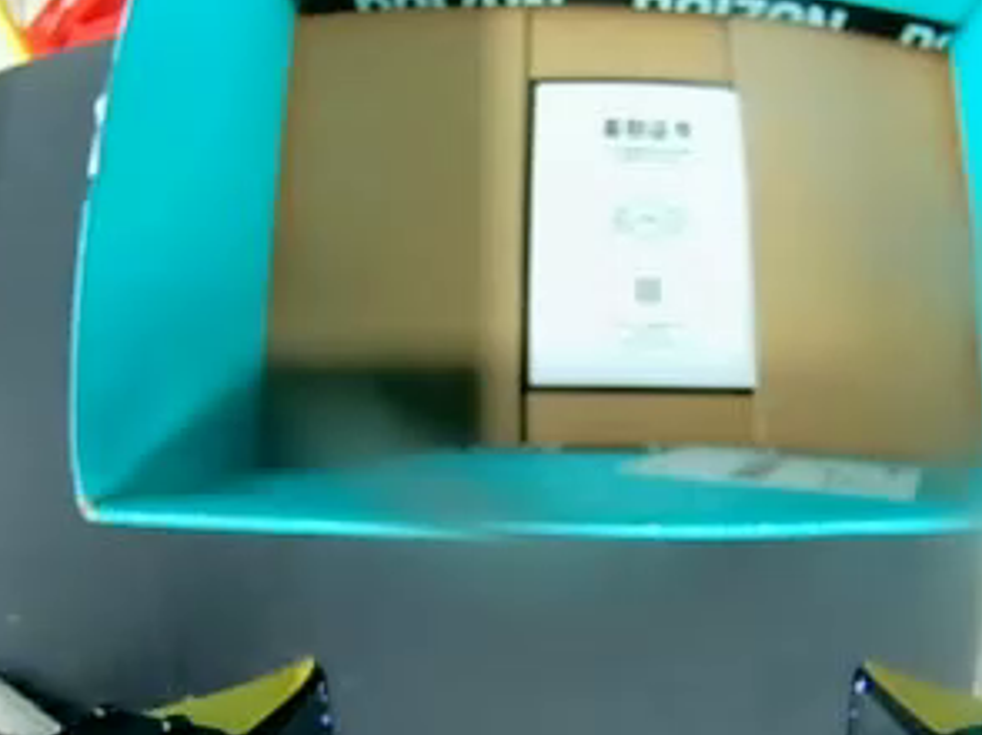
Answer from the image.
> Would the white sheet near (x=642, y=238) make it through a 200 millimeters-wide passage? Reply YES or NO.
YES
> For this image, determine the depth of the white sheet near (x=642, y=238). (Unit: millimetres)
347 millimeters
